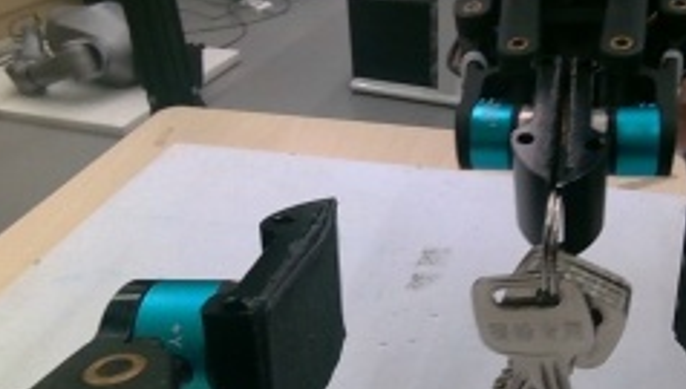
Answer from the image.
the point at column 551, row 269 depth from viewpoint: 12 cm
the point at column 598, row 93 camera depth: 14 cm
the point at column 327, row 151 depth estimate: 66 cm
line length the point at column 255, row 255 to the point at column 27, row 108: 208 cm
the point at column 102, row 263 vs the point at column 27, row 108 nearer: The point at column 102, row 263
